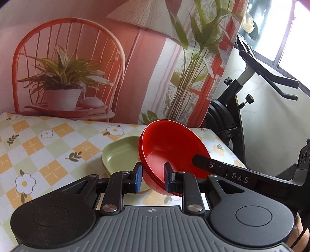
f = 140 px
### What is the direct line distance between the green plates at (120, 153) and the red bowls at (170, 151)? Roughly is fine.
About 19 cm, straight-line.

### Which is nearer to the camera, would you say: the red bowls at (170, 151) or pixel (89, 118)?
The red bowls at (170, 151) is closer to the camera.

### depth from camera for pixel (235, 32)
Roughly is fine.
Pixel (235, 32) sits about 52 cm away.

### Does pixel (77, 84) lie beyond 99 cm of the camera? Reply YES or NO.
NO

